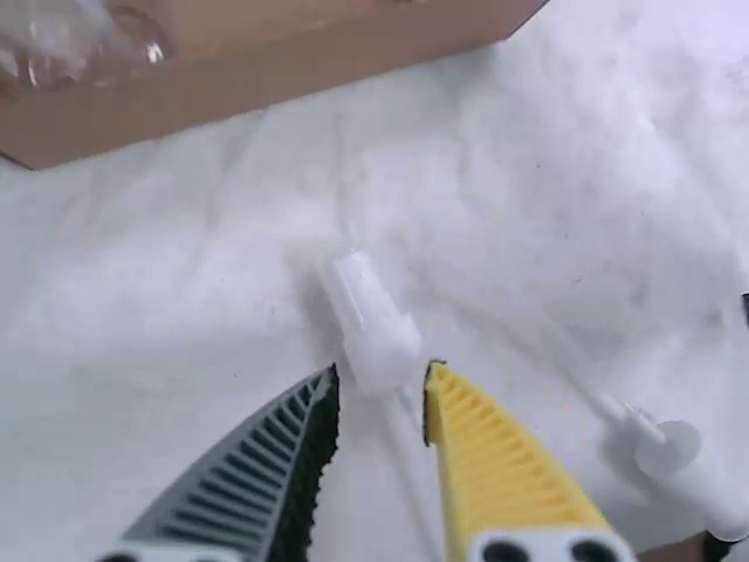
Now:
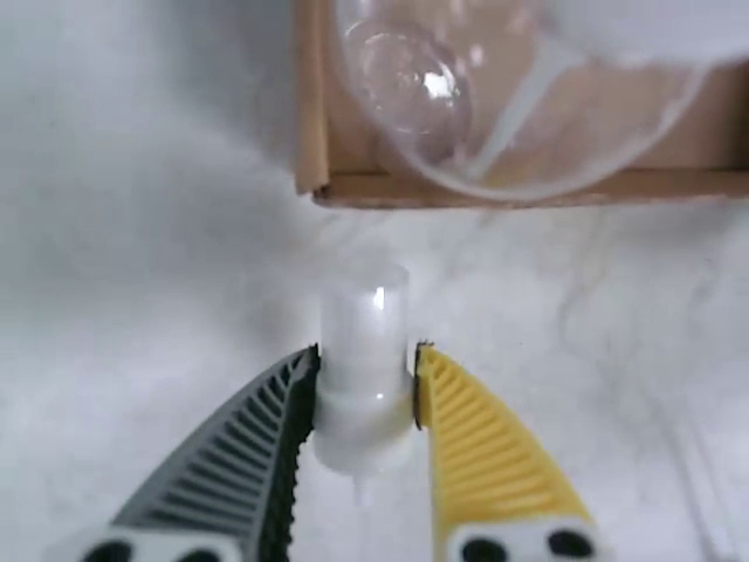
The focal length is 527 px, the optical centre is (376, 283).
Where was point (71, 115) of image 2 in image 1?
out of view
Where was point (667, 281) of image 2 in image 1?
[425, 183]
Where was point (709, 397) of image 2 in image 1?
[512, 274]
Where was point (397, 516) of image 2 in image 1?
hidden
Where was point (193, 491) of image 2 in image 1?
on the gripper
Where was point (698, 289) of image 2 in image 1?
[455, 182]
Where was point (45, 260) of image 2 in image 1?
out of view
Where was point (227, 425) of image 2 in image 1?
on the gripper
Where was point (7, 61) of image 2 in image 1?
out of view
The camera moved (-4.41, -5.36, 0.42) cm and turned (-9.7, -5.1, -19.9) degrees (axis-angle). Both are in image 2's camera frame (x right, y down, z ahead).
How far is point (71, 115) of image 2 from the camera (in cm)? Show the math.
Match in image 1: out of view, so can't triangulate
Depth: about 13.8 cm
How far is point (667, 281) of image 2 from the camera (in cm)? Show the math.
Match in image 1: (425, 183)
Lens distortion: small
Without the rotation = (425, 183) rotated by (9.7, 5.1, 19.9) degrees = (525, 119)
Parallax in y = 119 - 281 = -162 px
Pixels from centre = 119 - 283 = -164 px
Depth = (focal length * move down - pixels from centre * move ahead) / parallax = (527 * (-5.36) - (-164) * 0.42) / (-162) = (-2824.72 - (-68.88)) / (-162) = -2755.84 / (-162) = 17.0 cm
